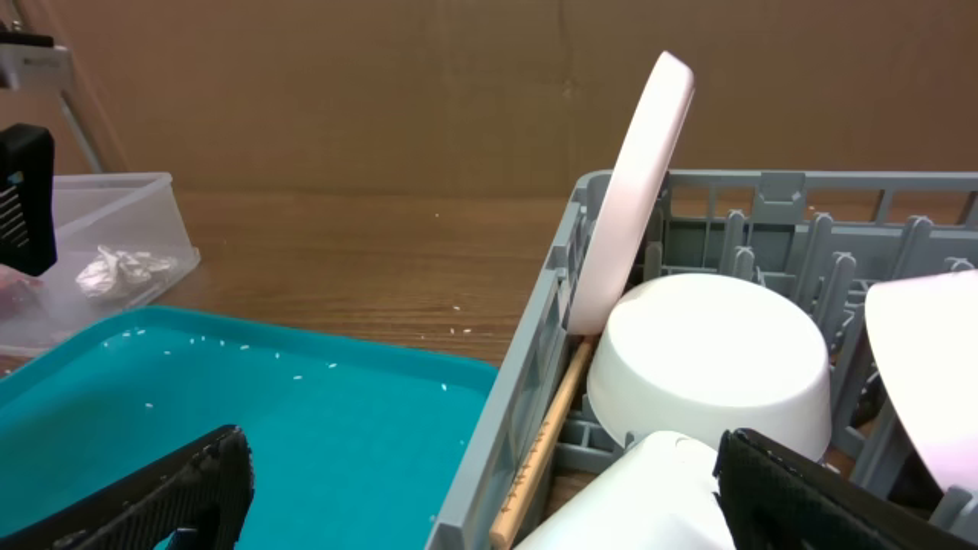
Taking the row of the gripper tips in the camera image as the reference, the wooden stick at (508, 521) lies below it.
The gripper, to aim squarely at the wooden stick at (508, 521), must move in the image down.
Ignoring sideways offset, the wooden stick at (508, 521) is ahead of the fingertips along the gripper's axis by 5.4 cm.
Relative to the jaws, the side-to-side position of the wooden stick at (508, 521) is 0.8 cm right.
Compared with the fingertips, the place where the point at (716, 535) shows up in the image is lower.
